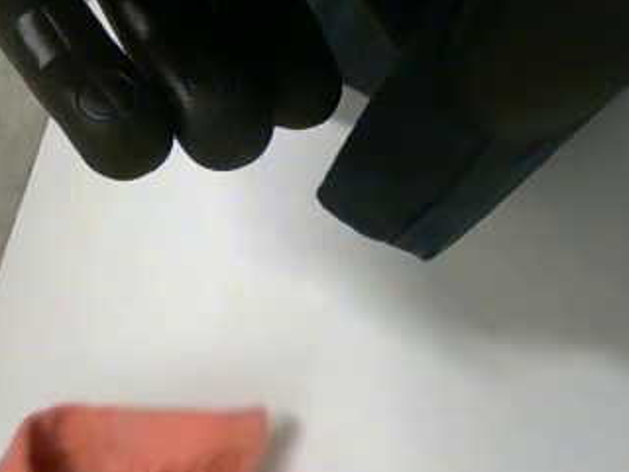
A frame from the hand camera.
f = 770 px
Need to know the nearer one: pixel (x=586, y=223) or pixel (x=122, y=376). pixel (x=586, y=223)
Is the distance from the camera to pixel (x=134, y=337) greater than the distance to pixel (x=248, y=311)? yes
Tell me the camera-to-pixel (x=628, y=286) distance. 173mm
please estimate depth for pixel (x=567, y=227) 190mm
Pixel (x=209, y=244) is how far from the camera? 322mm
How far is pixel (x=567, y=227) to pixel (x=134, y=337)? 219mm
